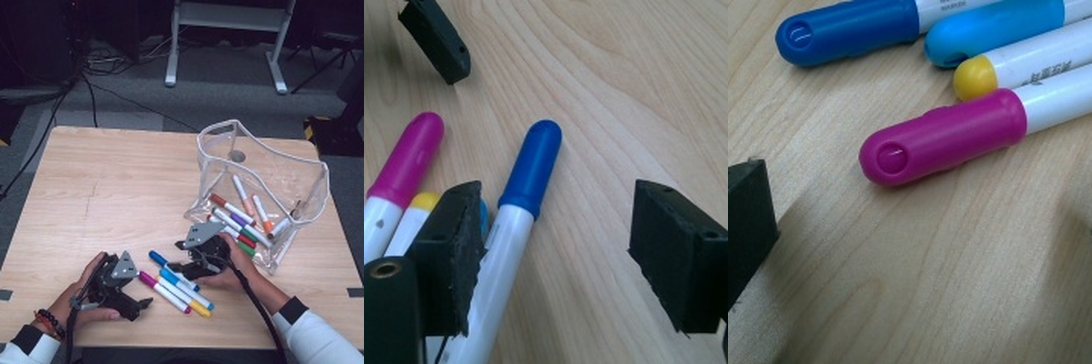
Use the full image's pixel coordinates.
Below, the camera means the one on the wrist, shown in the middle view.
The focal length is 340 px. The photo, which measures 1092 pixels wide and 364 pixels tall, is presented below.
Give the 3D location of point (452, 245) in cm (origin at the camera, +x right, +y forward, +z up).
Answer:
(-1.9, 6.7, -1.3)

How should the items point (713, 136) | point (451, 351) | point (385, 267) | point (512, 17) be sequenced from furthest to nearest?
point (512, 17), point (713, 136), point (451, 351), point (385, 267)

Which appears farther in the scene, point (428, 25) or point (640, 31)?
point (640, 31)

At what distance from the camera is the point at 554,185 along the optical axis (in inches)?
5.90

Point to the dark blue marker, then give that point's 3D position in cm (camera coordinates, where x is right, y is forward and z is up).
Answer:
(529, 171), at (-0.7, 13.5, 0.4)

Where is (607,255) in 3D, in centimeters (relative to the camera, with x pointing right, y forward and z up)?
(2.4, 13.7, -3.0)

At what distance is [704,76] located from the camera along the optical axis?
192 millimetres

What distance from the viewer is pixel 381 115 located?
0.530 ft

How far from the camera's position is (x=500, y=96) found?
173mm

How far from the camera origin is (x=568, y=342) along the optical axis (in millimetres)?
120

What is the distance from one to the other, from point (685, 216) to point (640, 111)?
109 millimetres

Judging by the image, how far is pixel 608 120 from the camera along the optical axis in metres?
0.171

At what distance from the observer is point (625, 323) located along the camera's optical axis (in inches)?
4.93

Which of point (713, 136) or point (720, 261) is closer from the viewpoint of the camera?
point (720, 261)

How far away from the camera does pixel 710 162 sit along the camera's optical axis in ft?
0.536

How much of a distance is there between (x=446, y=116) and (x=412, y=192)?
49 millimetres

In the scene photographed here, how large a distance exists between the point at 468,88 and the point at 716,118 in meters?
0.130

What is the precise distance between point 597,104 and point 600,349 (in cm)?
11.5
